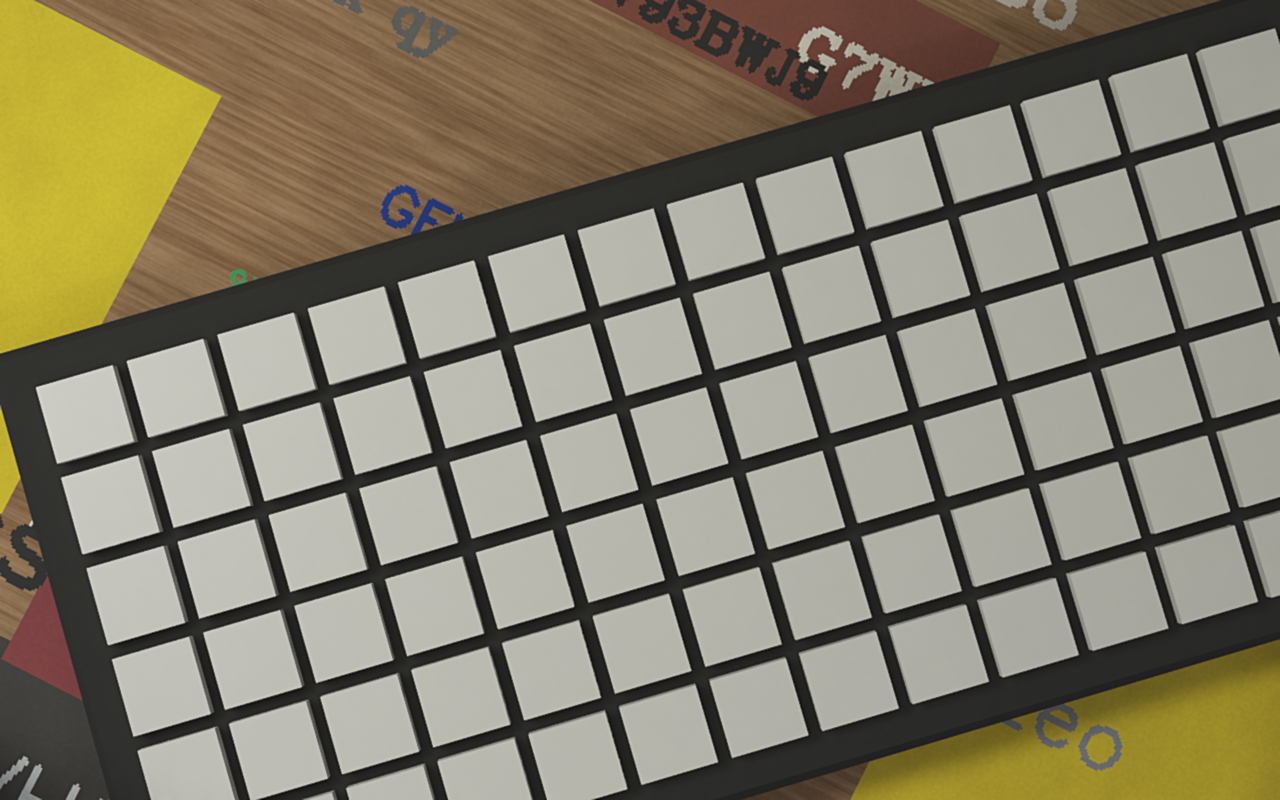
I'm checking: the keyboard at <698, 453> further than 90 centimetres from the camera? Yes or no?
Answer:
No
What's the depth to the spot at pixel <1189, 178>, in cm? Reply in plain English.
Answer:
Seen from the camera, the spot at pixel <1189, 178> lies at a depth of 36.2 centimetres.
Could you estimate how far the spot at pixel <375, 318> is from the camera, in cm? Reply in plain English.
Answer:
The distance between the lens and the spot at pixel <375, 318> is 35.9 centimetres.
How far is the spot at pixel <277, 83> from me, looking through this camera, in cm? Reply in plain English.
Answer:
The spot at pixel <277, 83> sits 37.8 centimetres from the camera.
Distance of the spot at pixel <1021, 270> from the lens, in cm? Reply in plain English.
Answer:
Looking through the camera, the spot at pixel <1021, 270> is about 36.1 centimetres away.
